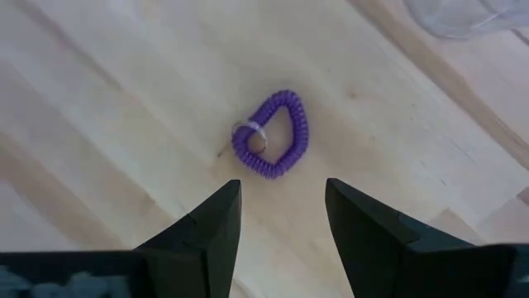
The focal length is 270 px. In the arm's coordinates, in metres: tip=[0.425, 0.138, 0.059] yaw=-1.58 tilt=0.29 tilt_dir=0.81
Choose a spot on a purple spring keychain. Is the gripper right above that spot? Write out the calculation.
Purple spring keychain: pixel (272, 136)
Going straight down, the gripper lands at: (301, 161)
Error right in the image ~ -0.019 m
Error up in the image ~ 0.016 m
Image right, in the arm's axes = (cos(yaw), sin(yaw)) = (cos(-1.58), sin(-1.58)) = (-0.009, -1.000)
Image up, in the arm's axes = (-sin(yaw), cos(yaw)) = (1.000, -0.009)
Move = error right * image right + error up * image up = -0.019 * (-0.009, -1.000) + 0.016 * (1.000, -0.009) = (0.016, 0.019) m
Target = tip + move = (0.425, 0.138) + (0.016, 0.019) = (0.441, 0.157) m
Length of the move = sqrt(0.016**2 + 0.019**2) = 0.025 m
Lined up (within 0.02 m)? 0.025 >= 0.02, so no
